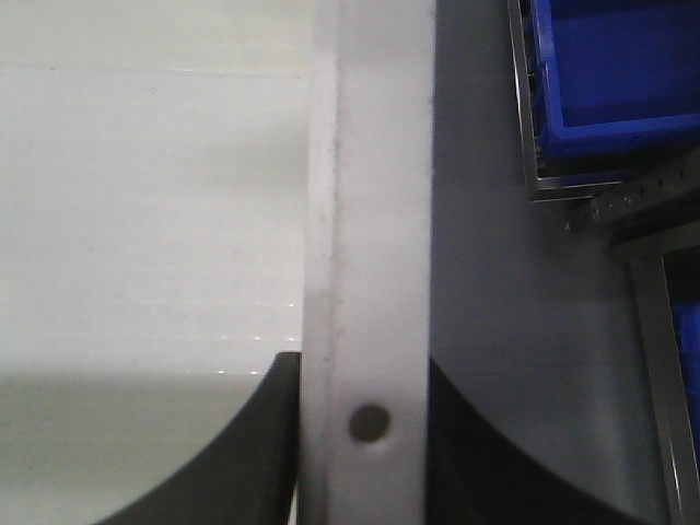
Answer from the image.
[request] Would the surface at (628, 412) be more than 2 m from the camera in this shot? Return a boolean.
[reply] false
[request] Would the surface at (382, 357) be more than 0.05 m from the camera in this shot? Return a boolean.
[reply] true
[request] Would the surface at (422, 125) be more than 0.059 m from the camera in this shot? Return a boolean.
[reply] true
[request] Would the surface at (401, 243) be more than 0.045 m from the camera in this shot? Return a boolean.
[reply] true
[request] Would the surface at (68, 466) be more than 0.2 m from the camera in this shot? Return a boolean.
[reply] true
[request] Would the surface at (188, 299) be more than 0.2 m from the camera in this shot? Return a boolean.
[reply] true
